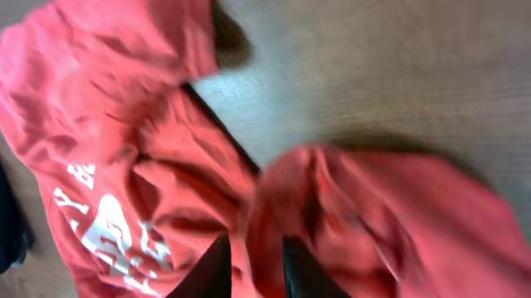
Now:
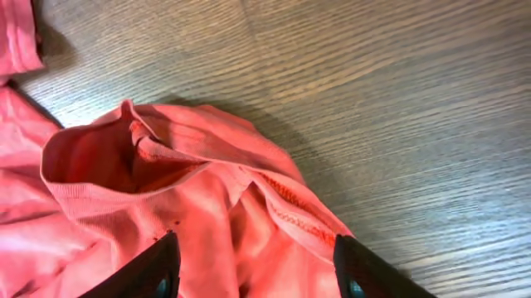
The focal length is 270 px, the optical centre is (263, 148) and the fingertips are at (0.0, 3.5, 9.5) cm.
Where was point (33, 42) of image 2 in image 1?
[211, 44]
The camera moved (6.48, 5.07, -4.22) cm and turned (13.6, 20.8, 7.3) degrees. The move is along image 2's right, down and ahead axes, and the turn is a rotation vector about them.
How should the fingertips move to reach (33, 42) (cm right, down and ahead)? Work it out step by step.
Match in image 1: (211, 44)
Lens distortion: small
Without the rotation = (211, 44) rotated by (-13.6, -20.8, -7.3) degrees = (93, 117)
Disparity in y = 117 - 42 = 75 px
Pixels from centre = 117 - 148 = -31 px
Depth = (focal length * move down - pixels from centre * move ahead) / disparity = (270 * 5.07 - (-31) * (-4.22)) / 75 = (1368.9 - 130.82) / 75 = 1238.08 / 75 = 16.5 cm
Right of the camera = (x - centre x) * depth / focal length = (33 - 263) * 16.5 / 270 = -14.1 cm
Down from the camera = (y - centre y) * depth / focal length = (42 - 148) * 16.5 / 270 = -6.5 cm
From the fingertips = (right, down, depth) - fingertips = (-14.1, -6.5, 16.5) - (0.0, 3.5, 9.5) = (-14.1, -10.0, 7.0) cm
If I closed now, would that point be between the fingertips? no
